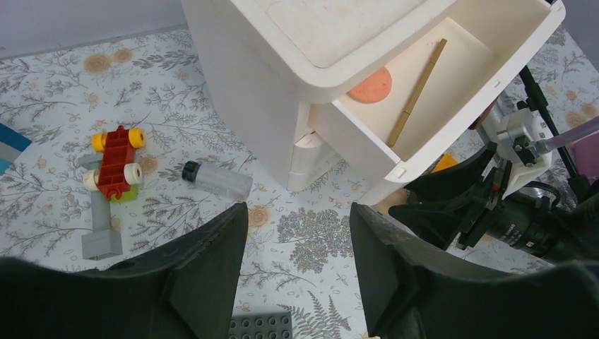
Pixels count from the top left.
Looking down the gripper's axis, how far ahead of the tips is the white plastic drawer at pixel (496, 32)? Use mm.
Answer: Around 250 mm forward.
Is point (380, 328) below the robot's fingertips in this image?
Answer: Yes.
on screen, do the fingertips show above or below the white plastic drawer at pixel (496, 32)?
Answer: In the camera image, the fingertips are below the white plastic drawer at pixel (496, 32).
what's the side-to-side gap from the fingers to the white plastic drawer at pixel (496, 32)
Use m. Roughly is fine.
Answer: Roughly 0.22 m to the right for the white plastic drawer at pixel (496, 32).
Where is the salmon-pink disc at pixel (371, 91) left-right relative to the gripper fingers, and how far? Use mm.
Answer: It comes to 72 mm to the right.
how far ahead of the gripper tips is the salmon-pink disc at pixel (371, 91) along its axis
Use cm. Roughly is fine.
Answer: 17 cm forward.
